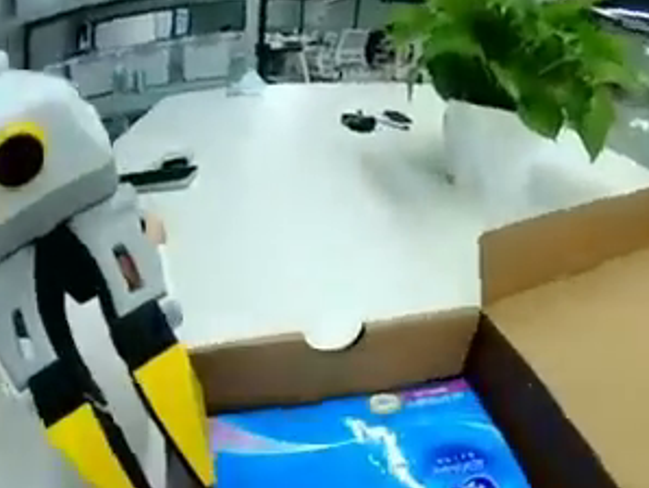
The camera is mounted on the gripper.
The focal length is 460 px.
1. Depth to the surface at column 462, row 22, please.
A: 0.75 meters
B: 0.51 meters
B
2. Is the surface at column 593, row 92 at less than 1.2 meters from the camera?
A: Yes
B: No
A
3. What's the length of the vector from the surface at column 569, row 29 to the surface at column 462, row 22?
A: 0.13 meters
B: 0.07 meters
A
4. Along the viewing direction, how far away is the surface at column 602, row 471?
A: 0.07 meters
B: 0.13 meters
B
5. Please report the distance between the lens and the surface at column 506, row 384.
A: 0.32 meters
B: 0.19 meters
B
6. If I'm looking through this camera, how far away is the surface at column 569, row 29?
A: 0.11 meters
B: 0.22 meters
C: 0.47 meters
C
